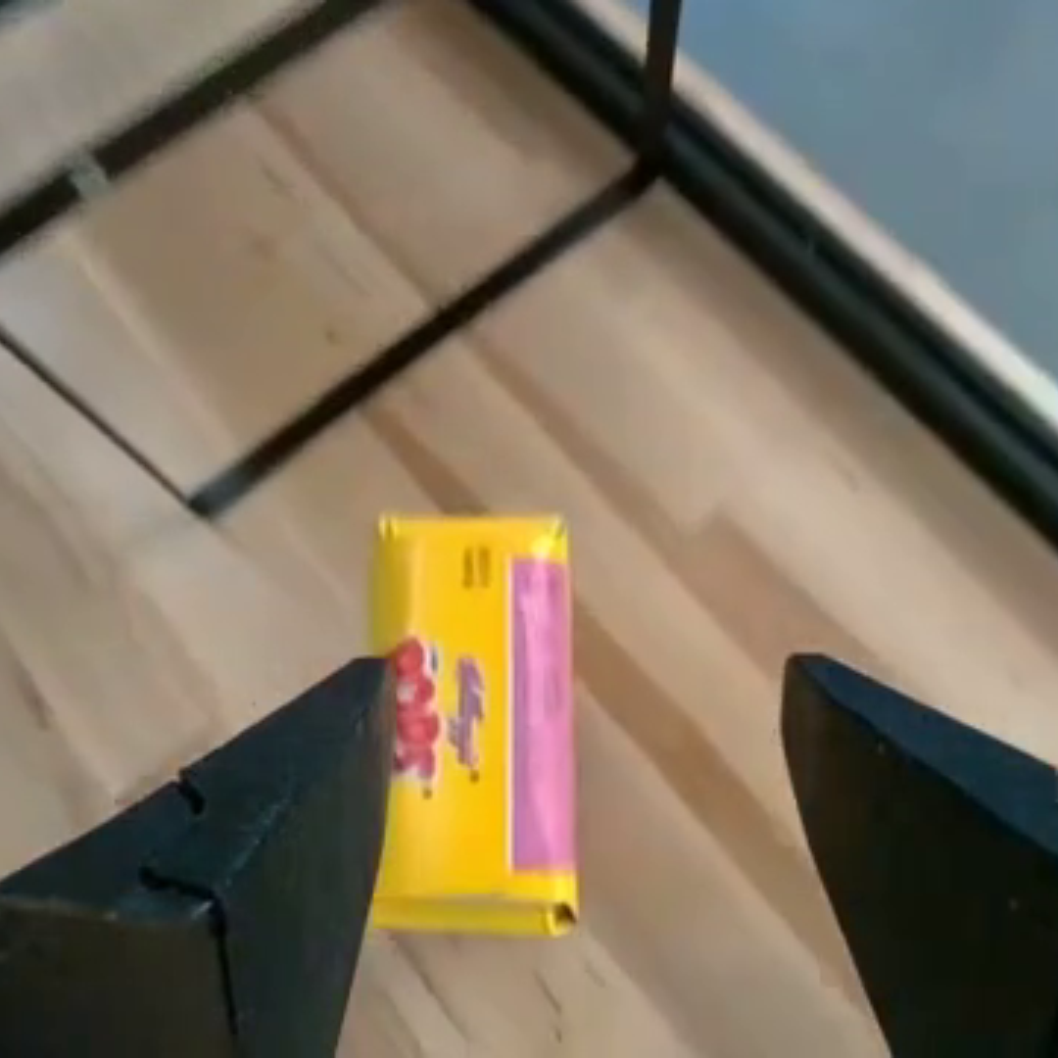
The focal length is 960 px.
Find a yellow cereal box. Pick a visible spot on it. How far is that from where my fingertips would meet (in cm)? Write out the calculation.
Where the fingertips would meet: at (602, 693), depth: about 10.9 cm
Yellow cereal box: at (468, 571), depth: about 17.5 cm
Forward = object depth - fingertip depth = 17.5 - 10.9 = 6.6 cm
Right of the fingertips: about -1.8 cm
Down from the fingertips: about -1.1 cm
Straight-line distance = sqrt(forward^2 + right^2 + down^2) = sqrt(6.6^2 + (-1.8)^2 + (-1.1)^2) = 6.9 cm
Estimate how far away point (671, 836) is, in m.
0.28
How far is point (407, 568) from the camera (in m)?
0.18
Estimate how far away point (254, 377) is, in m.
0.33
